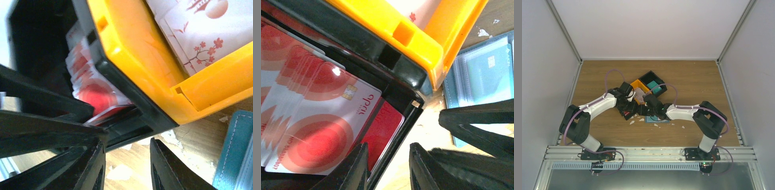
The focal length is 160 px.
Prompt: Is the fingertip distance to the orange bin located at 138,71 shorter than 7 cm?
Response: Yes.

